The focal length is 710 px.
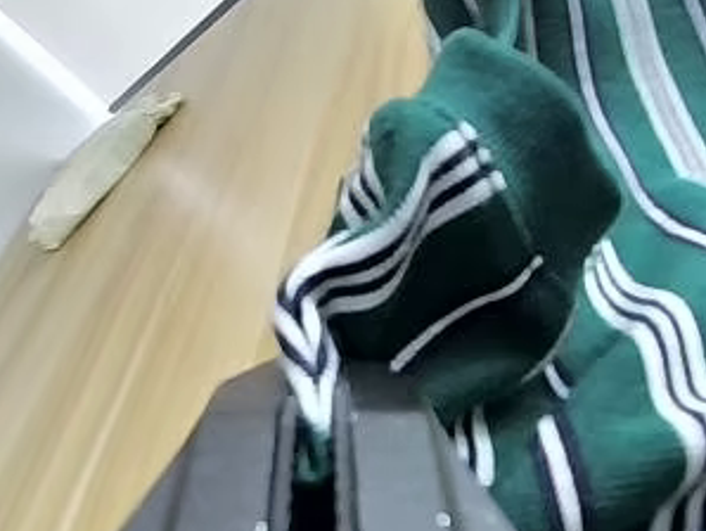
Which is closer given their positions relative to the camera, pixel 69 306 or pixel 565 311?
pixel 565 311

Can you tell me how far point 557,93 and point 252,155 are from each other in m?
0.43

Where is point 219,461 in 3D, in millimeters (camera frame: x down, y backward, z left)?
(18, -65, 12)

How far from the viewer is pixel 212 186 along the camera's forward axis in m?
0.52

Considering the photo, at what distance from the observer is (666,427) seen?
0.09 m

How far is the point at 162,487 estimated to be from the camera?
6.3cm

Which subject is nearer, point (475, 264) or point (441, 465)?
point (441, 465)

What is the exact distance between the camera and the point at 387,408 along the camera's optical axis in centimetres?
6.9

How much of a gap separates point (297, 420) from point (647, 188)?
17.2 cm

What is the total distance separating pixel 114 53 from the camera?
99.5cm

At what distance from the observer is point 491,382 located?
0.09m

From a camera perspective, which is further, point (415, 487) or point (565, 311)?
point (565, 311)

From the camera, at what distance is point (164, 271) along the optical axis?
0.47 m

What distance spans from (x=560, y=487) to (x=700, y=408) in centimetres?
2.0

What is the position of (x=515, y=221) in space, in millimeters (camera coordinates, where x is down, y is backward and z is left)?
(-5, -92, -20)

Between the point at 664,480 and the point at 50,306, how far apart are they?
60.1 cm

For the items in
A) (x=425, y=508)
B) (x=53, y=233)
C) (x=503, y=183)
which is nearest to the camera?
(x=425, y=508)

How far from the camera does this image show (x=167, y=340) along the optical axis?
1.329 ft

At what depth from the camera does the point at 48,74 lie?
995 millimetres

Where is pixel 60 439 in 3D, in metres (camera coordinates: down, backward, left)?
(0.104, -0.413, 0.174)

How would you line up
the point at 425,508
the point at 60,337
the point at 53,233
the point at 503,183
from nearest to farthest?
1. the point at 425,508
2. the point at 503,183
3. the point at 60,337
4. the point at 53,233

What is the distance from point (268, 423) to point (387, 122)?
45 mm
